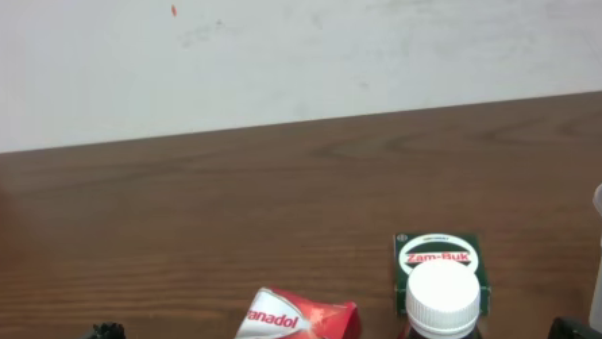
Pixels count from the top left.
Can you tell if the spot at pixel (438, 51) is more than 20 centimetres away from the camera? Answer: Yes
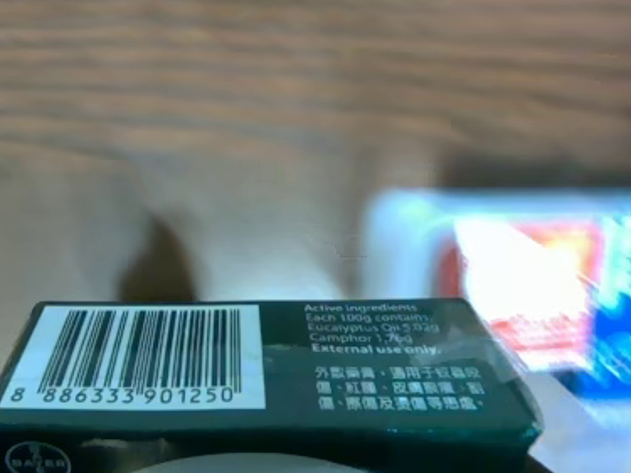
Can you tell if the spot at pixel (327, 344) is more than 8.9 centimetres away from the camera? Answer: No
